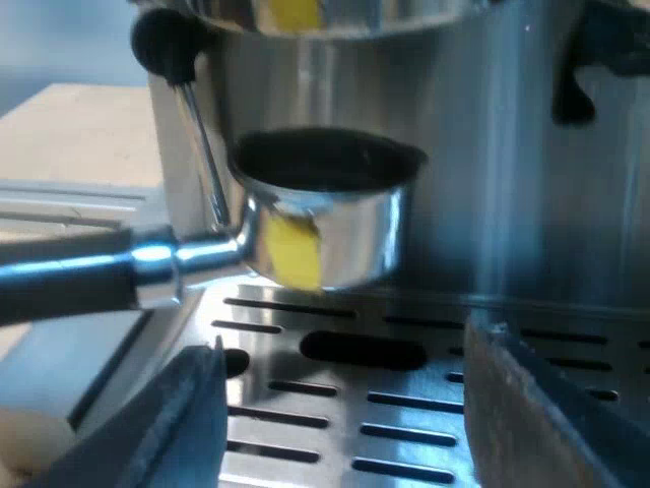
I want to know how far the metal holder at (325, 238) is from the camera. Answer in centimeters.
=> 18.9 centimeters
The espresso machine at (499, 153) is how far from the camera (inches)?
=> 10.1 inches
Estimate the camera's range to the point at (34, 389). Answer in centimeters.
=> 26.7 centimeters
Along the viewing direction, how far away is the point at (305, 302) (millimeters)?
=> 301 millimeters
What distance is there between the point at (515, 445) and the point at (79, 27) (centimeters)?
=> 71.7 centimeters
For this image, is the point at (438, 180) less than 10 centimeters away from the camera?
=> No
